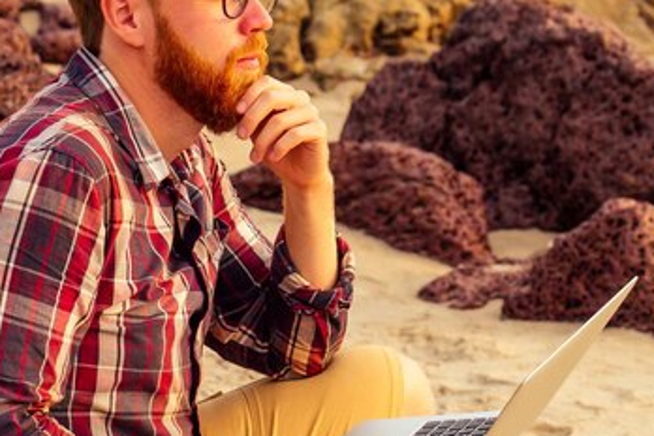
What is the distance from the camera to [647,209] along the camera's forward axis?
6149 millimetres

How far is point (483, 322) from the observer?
20.0ft

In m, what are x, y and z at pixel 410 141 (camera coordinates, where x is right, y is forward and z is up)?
(0.43, 8.23, 0.39)

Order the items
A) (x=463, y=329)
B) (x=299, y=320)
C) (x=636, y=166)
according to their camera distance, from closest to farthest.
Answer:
(x=299, y=320)
(x=463, y=329)
(x=636, y=166)

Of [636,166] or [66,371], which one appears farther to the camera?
[636,166]

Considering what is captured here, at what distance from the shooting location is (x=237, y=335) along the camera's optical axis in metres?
3.11

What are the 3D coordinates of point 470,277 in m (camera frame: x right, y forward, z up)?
(0.60, 6.61, -0.25)

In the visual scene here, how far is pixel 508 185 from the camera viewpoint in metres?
7.93

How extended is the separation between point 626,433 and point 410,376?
1.91 metres

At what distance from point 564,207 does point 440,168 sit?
0.70 meters

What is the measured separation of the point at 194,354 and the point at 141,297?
19 cm

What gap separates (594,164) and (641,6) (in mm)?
6154

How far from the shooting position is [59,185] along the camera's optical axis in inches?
91.2

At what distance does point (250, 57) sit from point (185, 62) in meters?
0.12

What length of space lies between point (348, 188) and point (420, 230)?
423mm

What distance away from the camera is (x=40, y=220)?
229 centimetres

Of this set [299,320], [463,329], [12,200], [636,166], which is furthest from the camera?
[636,166]

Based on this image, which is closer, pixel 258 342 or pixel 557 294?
pixel 258 342

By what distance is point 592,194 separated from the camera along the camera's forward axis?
295 inches

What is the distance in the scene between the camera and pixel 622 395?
5.17 metres

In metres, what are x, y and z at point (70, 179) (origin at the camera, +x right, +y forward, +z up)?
(-0.37, 2.33, 0.06)

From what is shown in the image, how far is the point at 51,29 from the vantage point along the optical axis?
1144cm
